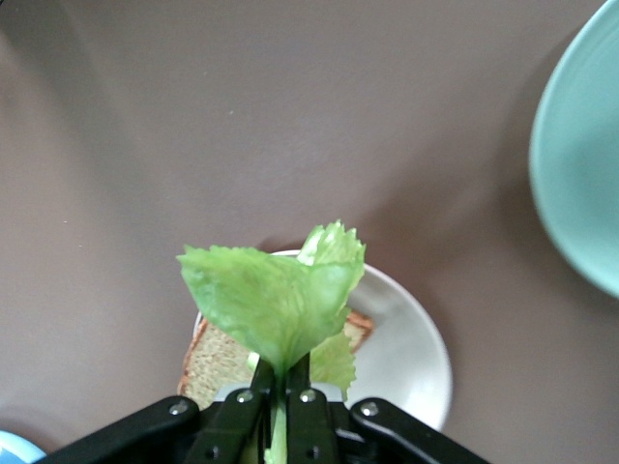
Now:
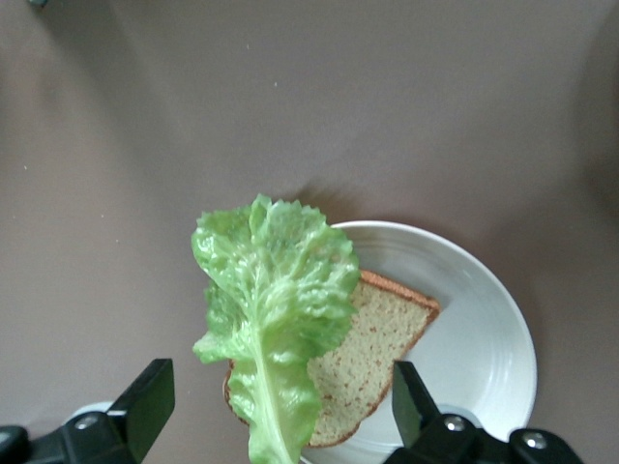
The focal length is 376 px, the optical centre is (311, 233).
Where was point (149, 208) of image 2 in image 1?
[111, 217]
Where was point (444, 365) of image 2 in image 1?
[376, 374]
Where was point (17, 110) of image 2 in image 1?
out of view
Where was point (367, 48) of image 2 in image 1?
[317, 88]
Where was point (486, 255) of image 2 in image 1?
[416, 282]
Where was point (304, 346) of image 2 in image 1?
hidden
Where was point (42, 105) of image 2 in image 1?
[0, 109]
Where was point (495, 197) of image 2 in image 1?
[426, 233]
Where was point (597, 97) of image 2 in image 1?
[515, 154]
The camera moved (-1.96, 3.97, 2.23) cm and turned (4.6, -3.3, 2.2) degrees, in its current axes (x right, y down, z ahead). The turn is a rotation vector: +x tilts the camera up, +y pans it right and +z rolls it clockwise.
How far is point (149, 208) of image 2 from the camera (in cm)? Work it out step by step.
Same point in image 1: (111, 217)
Lens distortion: small
With the camera's turn undone = (111, 217) rotated by (-4.6, 3.3, -2.2) degrees = (138, 254)
Shift in y = 254 - 208 = 46 px
Pixels from centre = 254 - 233 = 21 px
Depth = (focal length · move down - pixels from centre · move ahead) / shift = (376 · 3.97 - 21 · 2.23) / 46 = (1492.72 - 46.83) / 46 = 1445.89 / 46 = 31.4 cm
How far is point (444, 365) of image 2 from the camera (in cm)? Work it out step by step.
Same point in image 1: (376, 374)
Lens distortion: small
With the camera's turn undone = (376, 374) rotated by (-4.6, 3.3, -2.2) degrees = (407, 408)
Shift in y = 408 - 365 = 43 px
Pixels from centre = 408 - 233 = 175 px
Depth = (focal length · move down - pixels from centre · move ahead) / shift = (376 · 3.97 - 175 · 2.23) / 43 = (1492.72 - 390.25) / 43 = 1102.47 / 43 = 25.6 cm
